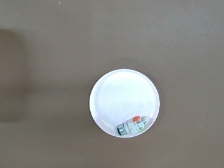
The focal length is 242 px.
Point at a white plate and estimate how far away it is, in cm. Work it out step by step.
Location: (114, 93)
Edge pixels: (89, 103), (159, 103)
Size in pixels = 159 - 89 = 70 px
Actual size ≈ 18.5 cm
Depth = focal length · actual size / size in pixels = 242 · 18.5 / 70 = 64.0 cm
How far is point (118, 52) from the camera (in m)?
0.631
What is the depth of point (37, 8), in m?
0.624
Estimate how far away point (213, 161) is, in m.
0.661
